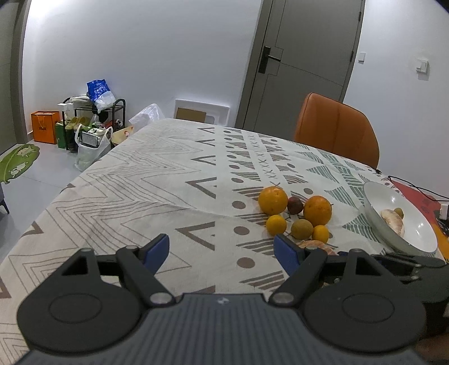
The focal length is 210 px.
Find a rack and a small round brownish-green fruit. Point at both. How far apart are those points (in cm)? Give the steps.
Rack: at (116, 108), depth ≈ 154.0 cm
Small round brownish-green fruit: at (295, 205), depth ≈ 27.9 cm
Offset in the image plane ≈ 124.3 cm
Depth offset = 154.0 - 27.9 = 126.1 cm
Total distance = √(offset in the image plane² + depth offset²) = √(124.3² + 126.1²) = 177.1 cm
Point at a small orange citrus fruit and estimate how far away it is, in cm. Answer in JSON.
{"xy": [273, 199], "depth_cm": 26.3}
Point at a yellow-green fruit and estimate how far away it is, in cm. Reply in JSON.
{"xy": [301, 227], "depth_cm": 24.0}
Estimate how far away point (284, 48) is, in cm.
136.8
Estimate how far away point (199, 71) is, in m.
1.51
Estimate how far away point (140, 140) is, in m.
0.39
